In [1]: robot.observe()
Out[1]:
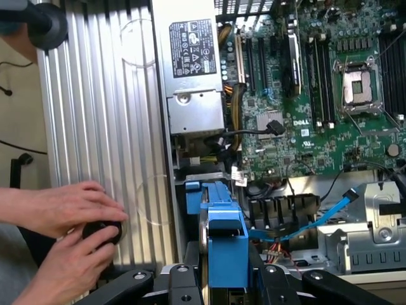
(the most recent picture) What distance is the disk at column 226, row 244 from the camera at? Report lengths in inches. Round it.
Around 5 inches.
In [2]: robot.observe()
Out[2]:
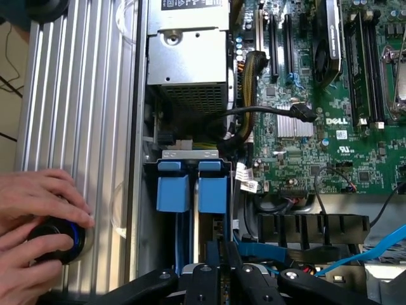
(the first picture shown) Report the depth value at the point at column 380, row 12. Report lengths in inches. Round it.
17 inches, roughly.
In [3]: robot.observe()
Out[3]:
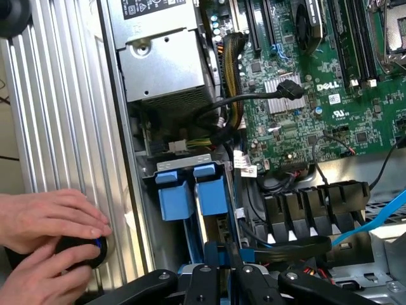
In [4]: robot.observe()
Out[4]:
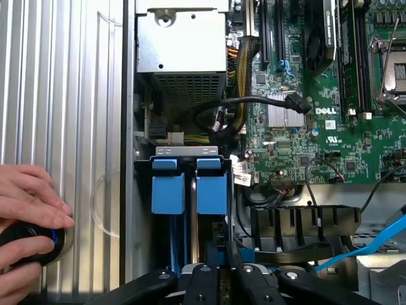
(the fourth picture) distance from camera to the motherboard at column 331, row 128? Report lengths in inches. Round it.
It's roughly 13 inches from the lens.
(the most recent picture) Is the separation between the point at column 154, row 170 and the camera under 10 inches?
Yes.
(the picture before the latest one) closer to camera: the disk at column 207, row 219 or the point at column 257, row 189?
The nearer one is the disk at column 207, row 219.
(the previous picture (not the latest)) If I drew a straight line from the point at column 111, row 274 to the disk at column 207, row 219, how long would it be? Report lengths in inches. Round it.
I get 10 inches.
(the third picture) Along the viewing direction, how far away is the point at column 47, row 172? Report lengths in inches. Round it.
Somewhere near 16 inches.
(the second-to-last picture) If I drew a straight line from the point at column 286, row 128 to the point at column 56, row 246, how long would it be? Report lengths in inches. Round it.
~14 inches
